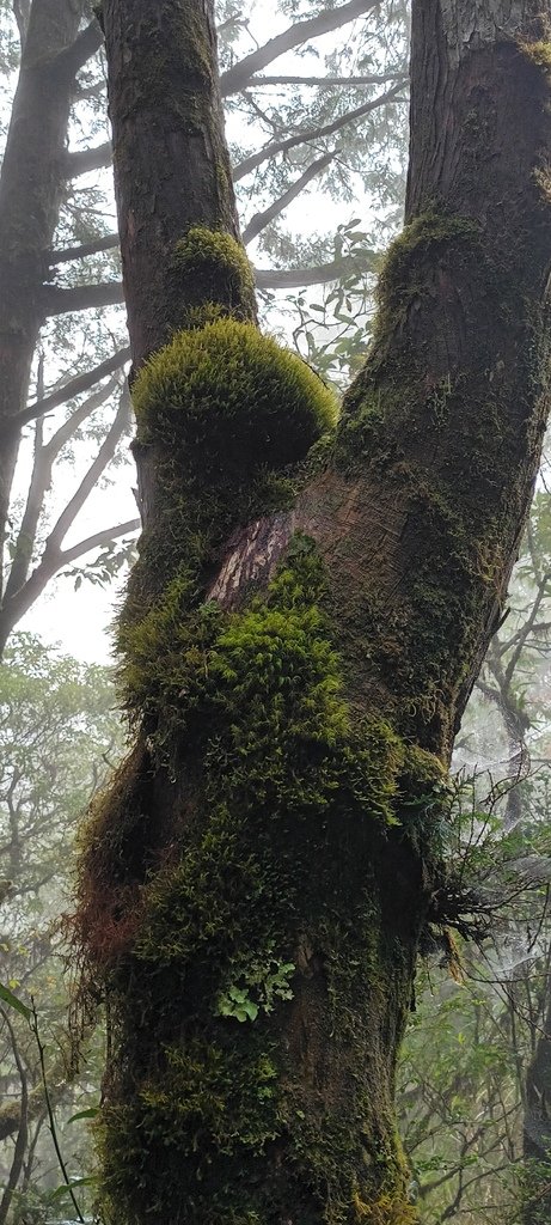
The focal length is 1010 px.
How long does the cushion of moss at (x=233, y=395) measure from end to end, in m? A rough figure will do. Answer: approximately 0.31 m
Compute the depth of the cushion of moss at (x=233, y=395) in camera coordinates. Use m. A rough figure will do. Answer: approximately 1.53 m
